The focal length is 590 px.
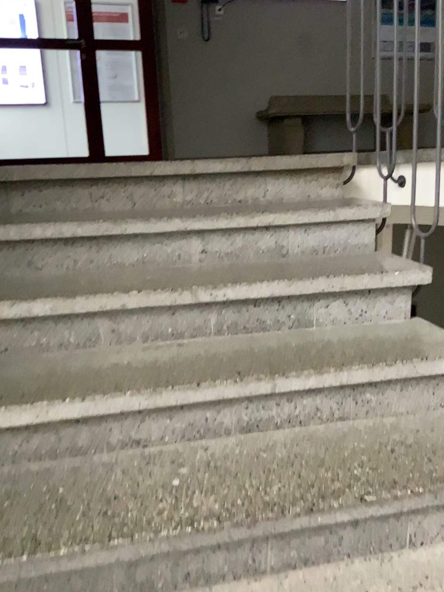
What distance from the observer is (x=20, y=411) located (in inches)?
51.1

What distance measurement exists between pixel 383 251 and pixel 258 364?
70 cm

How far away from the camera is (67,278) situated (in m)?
1.79

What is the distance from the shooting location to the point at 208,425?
140cm

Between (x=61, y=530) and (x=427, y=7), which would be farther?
(x=427, y=7)

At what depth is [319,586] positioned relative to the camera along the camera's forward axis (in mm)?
1157

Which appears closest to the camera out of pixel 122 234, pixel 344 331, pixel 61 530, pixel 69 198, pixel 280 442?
pixel 61 530

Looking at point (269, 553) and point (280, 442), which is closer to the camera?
point (269, 553)

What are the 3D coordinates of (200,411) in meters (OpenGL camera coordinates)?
(-0.05, -0.27, -1.38)

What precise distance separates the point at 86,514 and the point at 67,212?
3.67 ft

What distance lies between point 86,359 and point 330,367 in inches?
25.3

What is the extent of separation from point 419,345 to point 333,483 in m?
0.51

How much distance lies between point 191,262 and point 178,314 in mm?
269

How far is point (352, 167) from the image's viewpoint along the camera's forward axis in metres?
2.19

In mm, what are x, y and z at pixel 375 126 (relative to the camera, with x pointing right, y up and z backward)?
(536, 595, -2072)

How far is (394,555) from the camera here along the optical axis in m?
1.22

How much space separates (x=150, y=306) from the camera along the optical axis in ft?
5.27

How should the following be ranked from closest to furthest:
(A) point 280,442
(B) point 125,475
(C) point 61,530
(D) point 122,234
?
(C) point 61,530, (B) point 125,475, (A) point 280,442, (D) point 122,234

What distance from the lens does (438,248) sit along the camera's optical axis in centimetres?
167

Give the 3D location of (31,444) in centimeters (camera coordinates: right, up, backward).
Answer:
(-43, -34, -134)

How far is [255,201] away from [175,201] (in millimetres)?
296

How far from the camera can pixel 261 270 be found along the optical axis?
181cm

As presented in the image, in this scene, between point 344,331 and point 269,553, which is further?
point 344,331
